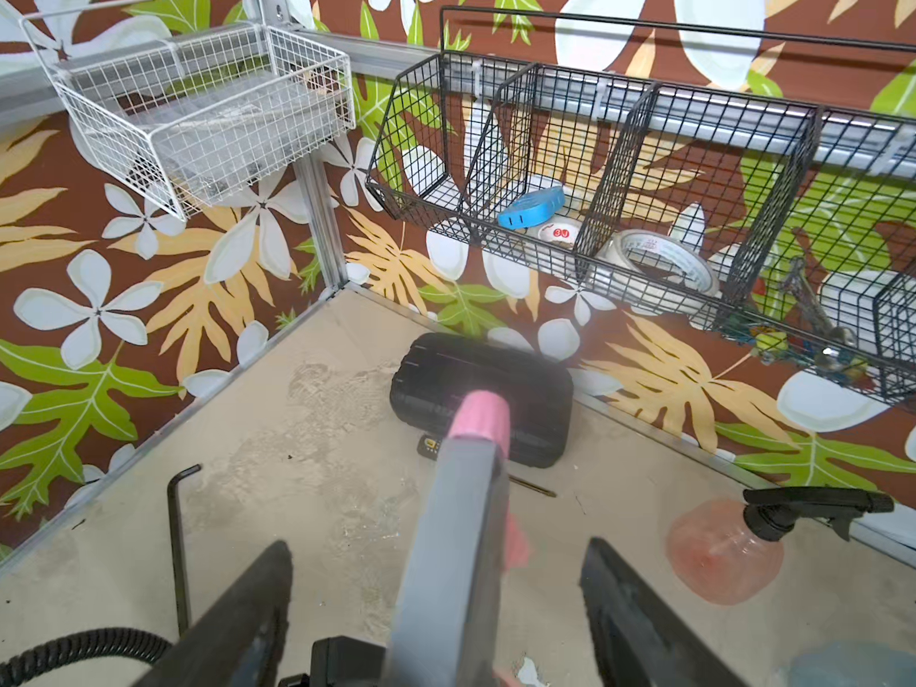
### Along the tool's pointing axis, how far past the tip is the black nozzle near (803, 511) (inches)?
Roughly 6.8 in ahead of the tips.

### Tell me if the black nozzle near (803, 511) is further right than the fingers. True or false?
True.

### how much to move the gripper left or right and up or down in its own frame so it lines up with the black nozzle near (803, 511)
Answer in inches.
You'd move 12.2 in to the right and 6.9 in down.

